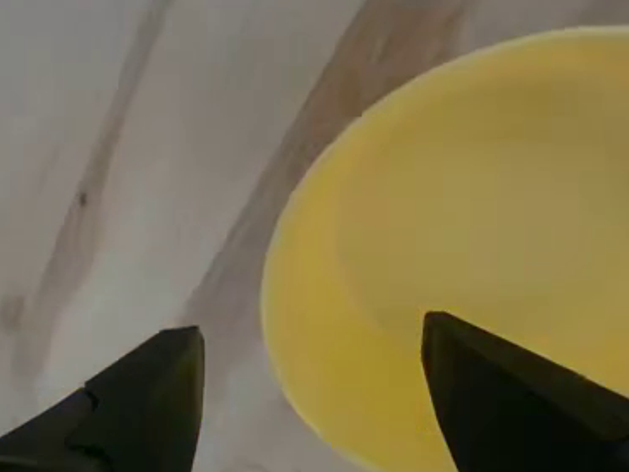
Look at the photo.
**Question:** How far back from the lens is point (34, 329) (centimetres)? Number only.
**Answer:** 19.8

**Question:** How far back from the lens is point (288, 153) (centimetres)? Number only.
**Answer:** 15.8

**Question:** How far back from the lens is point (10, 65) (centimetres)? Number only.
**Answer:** 14.9

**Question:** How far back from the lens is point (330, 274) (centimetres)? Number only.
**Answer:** 17.4

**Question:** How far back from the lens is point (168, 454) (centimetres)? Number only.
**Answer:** 7.8

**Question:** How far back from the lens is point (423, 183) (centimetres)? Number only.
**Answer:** 15.9

